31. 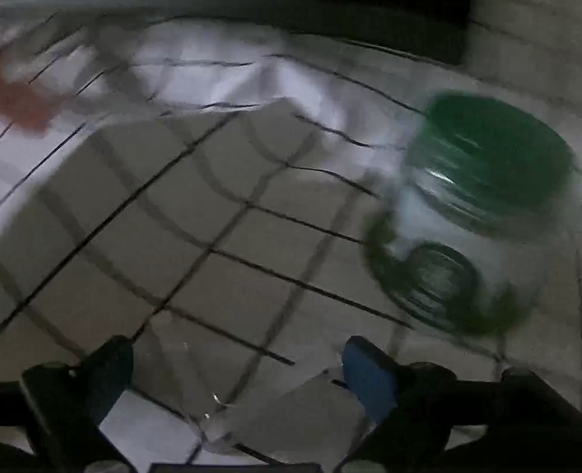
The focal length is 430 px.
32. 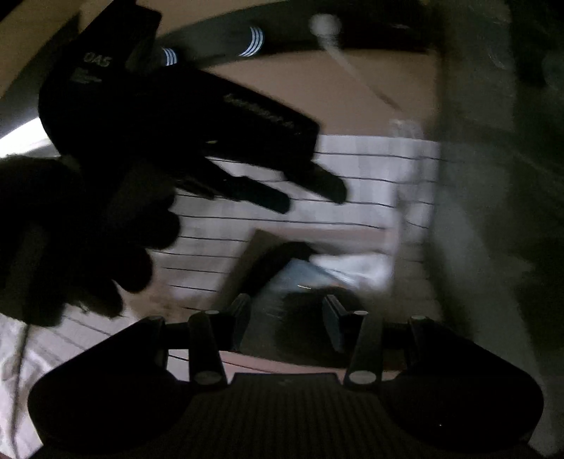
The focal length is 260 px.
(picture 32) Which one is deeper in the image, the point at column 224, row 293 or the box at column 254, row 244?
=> The box at column 254, row 244.
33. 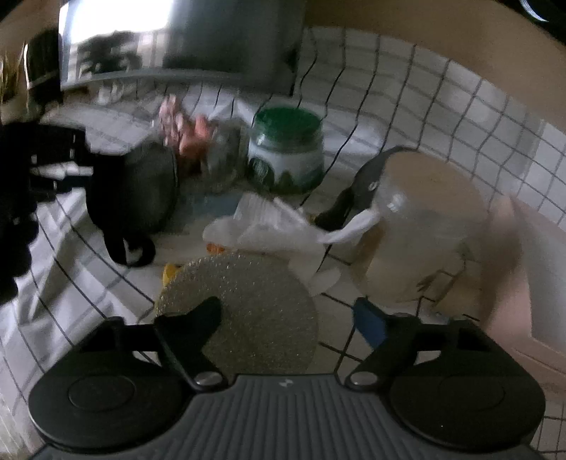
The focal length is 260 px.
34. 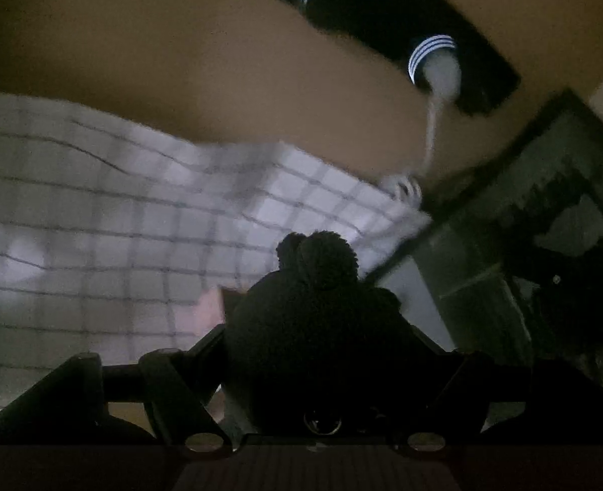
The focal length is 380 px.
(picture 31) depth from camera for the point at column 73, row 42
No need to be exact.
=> 33 centimetres.
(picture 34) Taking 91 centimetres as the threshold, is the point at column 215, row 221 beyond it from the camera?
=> No.
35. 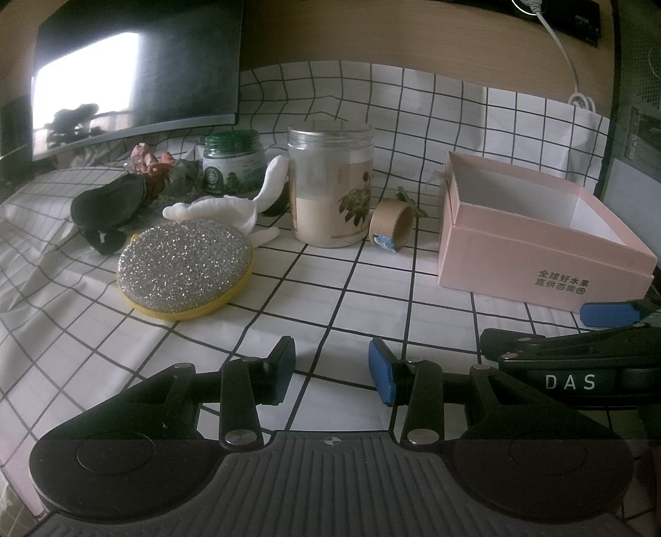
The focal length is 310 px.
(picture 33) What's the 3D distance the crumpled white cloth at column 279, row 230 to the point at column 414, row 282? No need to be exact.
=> 10 centimetres.
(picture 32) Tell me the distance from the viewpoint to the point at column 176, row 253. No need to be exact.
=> 45 centimetres.
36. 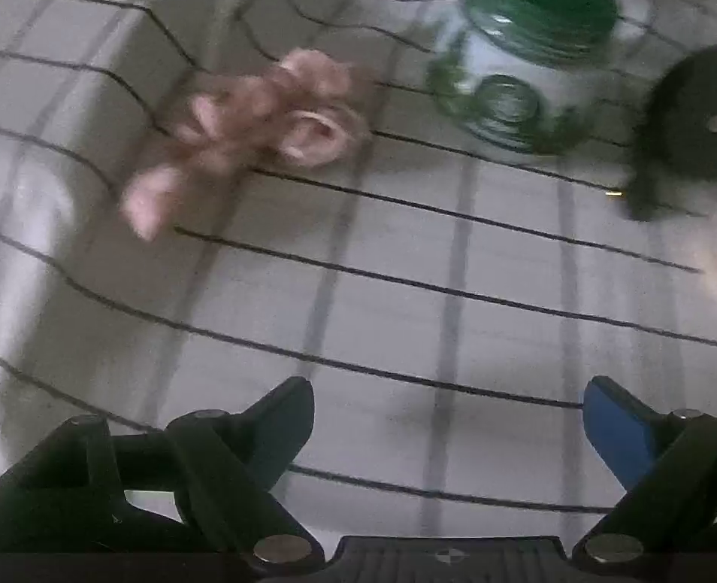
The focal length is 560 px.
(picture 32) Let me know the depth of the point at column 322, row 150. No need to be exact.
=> 40 centimetres.
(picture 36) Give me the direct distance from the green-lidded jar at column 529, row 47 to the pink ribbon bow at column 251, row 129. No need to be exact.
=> 12 centimetres.
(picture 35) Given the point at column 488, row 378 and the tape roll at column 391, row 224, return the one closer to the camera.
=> The point at column 488, row 378.
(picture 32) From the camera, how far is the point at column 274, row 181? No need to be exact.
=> 43 centimetres.
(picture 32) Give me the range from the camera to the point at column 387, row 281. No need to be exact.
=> 27 centimetres.
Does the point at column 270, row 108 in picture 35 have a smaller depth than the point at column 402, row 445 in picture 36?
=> No.
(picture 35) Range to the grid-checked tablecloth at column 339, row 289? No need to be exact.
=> 23 centimetres.
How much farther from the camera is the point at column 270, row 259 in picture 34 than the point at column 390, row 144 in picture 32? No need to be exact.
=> 18 centimetres.
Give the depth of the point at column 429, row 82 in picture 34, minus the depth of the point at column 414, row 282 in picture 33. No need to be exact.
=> 14 centimetres.
